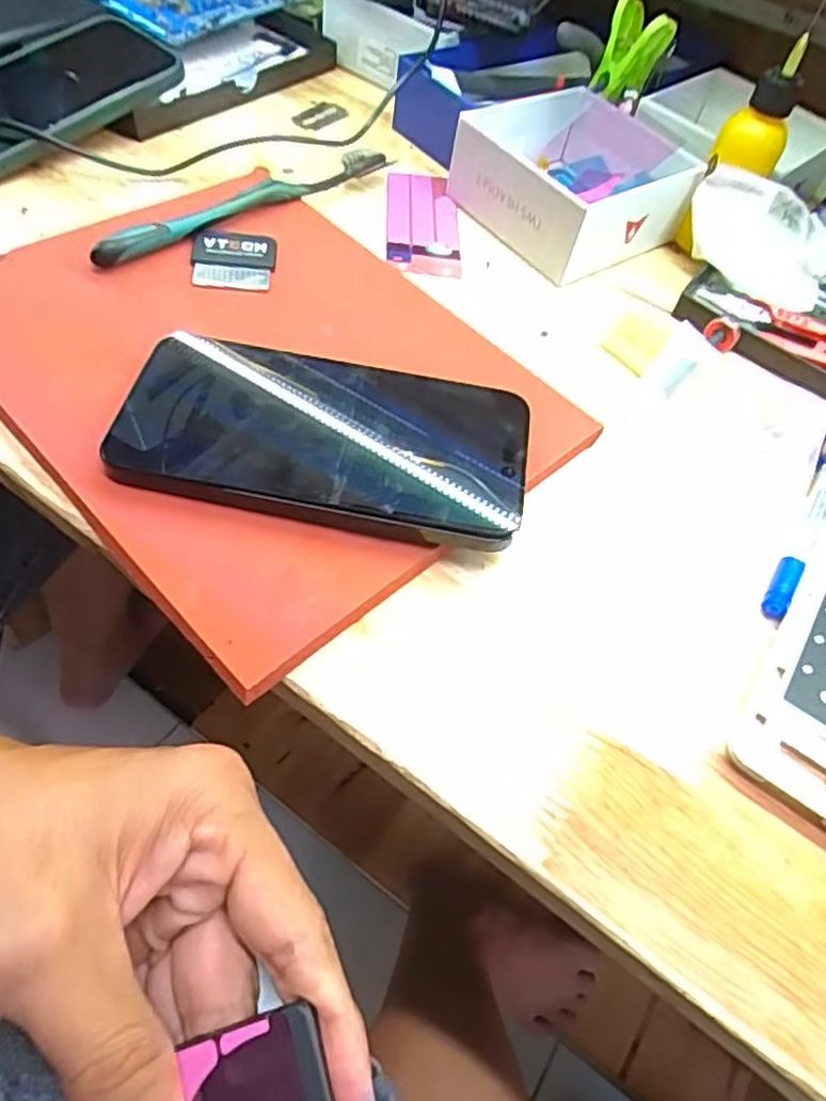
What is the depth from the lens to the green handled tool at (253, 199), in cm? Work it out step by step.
Opposite edges: (90, 258), (385, 155)
Physical size parallel to the image plane ≈ 16.8 cm
Size in the image = sqrt((385 - 90)^2 + (258 - 155)^2) = 312 px
Focal length ≈ 690 px
Depth = focal length * physical size / size in the image = 690 * 16.8 / 312 = 37.2 cm
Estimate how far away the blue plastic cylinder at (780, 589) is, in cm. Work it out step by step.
Opposite edges: (795, 557), (768, 620)
Physical size parallel to the image plane ≈ 2.7 cm
Size in the image = sqrt((795 - 768)^2 + (620 - 557)^2) = 69 px
Depth = focal length * physical size / size in the image = 690 * 2.7 / 69 = 27.0 cm
